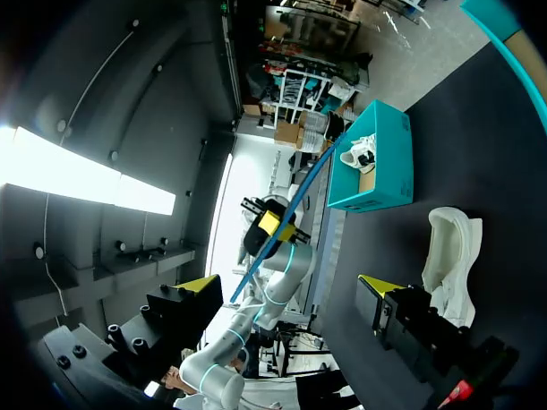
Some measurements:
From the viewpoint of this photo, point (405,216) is 0.44 m away.
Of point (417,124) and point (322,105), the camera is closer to point (417,124).
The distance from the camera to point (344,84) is 2.56 m.
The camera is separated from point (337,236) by 0.93 m.
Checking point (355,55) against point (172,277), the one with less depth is point (355,55).
